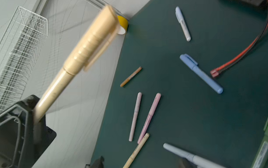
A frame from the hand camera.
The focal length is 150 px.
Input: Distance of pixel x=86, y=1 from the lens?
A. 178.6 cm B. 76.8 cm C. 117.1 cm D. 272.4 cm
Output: B
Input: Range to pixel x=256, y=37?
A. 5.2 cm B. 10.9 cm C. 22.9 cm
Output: C
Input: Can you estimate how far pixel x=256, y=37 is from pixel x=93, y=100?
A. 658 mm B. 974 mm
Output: A
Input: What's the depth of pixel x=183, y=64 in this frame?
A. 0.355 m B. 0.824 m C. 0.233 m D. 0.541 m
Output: A
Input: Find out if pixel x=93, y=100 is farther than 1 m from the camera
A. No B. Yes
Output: A
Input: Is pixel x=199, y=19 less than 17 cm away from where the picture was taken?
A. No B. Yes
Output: A
